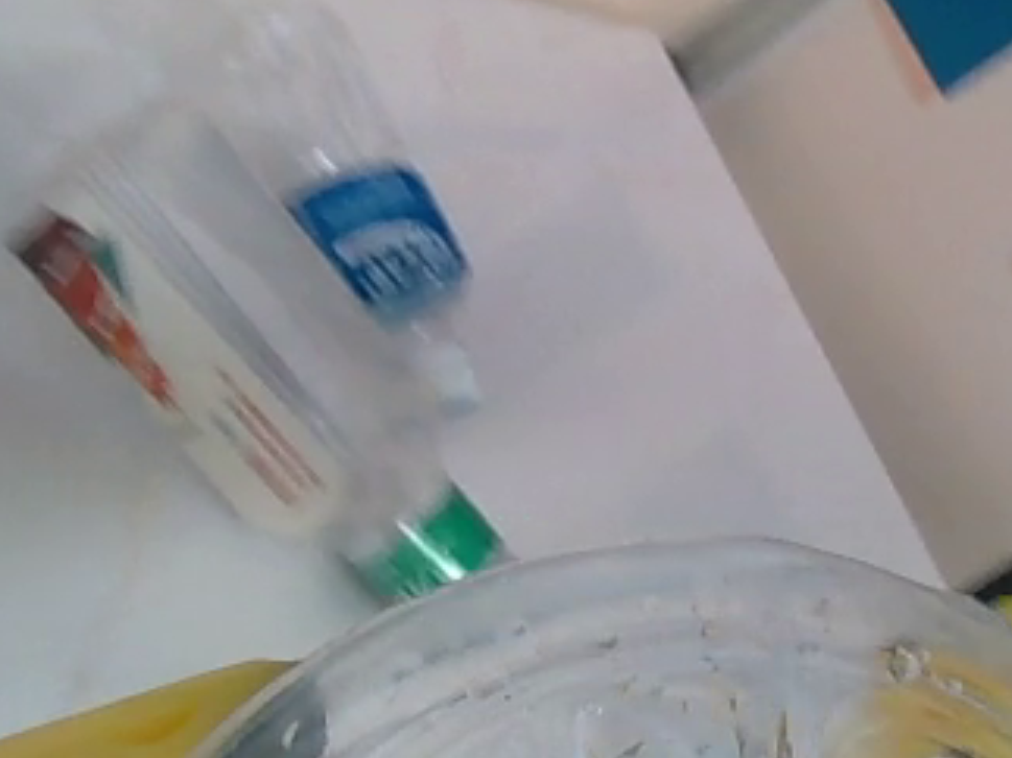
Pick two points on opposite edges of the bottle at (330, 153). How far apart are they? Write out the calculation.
Real size ~ 15.4 cm
Opposite edges: (248, 22), (477, 389)
Size in pixels = sqrt((477 - 248)**2 + (389 - 22)**2) = 433 px
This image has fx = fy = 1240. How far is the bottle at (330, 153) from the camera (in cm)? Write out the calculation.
Distance from the camera = focal length * real size / size in pixels = 1240 * 15.4 / 433 = 44.1 cm
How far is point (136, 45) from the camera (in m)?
0.462
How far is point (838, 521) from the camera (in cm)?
67.1
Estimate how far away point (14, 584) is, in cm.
32.4
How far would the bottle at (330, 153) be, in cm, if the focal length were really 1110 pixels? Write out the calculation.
Distance from the camera = focal length * real size / size in pixels = 1110 * 15.4 / 433 = 39.5 cm
